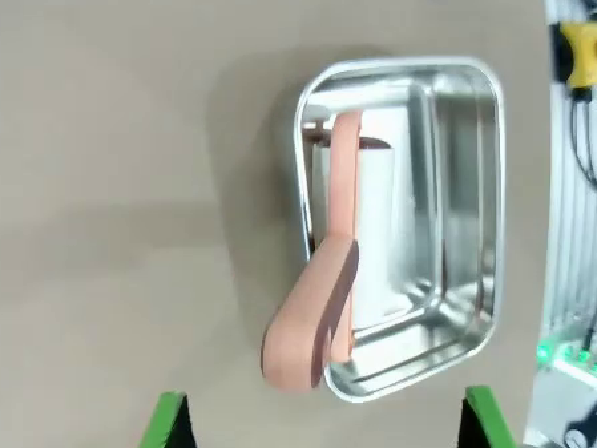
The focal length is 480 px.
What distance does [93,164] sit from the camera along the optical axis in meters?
0.23

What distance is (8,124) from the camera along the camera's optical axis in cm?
21.0

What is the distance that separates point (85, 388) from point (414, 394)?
0.24m

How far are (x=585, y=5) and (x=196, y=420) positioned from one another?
652mm

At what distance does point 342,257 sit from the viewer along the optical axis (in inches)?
7.80

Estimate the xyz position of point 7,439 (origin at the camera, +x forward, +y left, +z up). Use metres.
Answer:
(0.239, 0.182, -0.128)

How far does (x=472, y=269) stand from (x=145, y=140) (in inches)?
8.41

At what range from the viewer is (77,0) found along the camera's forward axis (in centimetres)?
20.9

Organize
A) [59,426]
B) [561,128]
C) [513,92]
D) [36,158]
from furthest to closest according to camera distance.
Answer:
[561,128]
[513,92]
[59,426]
[36,158]

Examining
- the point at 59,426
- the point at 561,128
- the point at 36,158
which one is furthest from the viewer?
the point at 561,128

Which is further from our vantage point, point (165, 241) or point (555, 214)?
point (555, 214)

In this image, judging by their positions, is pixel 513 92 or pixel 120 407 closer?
pixel 120 407

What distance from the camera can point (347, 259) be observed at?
20.0 centimetres

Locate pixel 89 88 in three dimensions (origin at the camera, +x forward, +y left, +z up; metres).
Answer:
(0.222, 0.105, 0.070)

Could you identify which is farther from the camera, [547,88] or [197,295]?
[547,88]

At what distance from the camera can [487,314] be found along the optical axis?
11.41 inches

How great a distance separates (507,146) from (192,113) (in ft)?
0.74

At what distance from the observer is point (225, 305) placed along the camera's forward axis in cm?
27.8

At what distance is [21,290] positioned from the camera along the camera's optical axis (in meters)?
0.23

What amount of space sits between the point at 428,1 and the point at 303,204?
16.8 cm

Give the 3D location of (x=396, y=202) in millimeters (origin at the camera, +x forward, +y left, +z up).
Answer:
(304, -63, 14)

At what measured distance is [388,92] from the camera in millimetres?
281

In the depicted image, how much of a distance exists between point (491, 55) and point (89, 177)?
0.888ft
